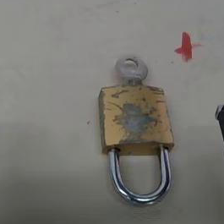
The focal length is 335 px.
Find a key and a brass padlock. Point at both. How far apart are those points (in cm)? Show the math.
Key: pixel (131, 69), depth ≈ 13.6 cm
Brass padlock: pixel (136, 121), depth ≈ 11.5 cm
Offset in the image plane ≈ 2.0 cm
Depth offset = 13.6 - 11.5 = 2.1 cm
Distance = √(offset in the image plane² + depth offset²) = √(2.0² + 2.1²) = 2.9 cm
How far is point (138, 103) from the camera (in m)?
0.119
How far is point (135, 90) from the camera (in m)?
0.122
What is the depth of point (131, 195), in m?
0.106
